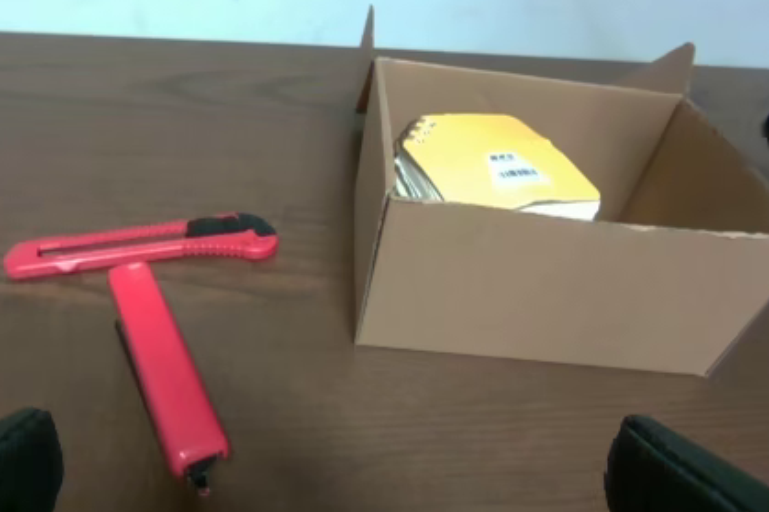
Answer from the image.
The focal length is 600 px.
Prompt: Pushing the container near (547, 290) from its right side in the image, would it travel toward the middle or the edge of the photo? Return JSON.
Response: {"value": "the middle"}

Prompt: To slide the container near (547, 290) to the horizontal centre of the photo, which way should it move, left or right? Return JSON.
Response: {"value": "left"}

